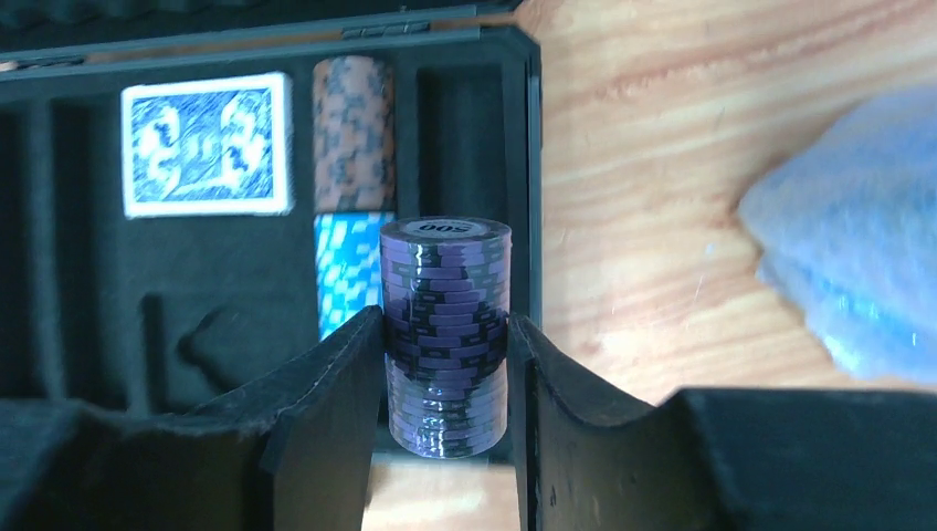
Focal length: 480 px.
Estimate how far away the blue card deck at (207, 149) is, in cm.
23.6
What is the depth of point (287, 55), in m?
0.231
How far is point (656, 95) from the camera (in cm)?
25.6
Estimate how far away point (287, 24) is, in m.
0.225
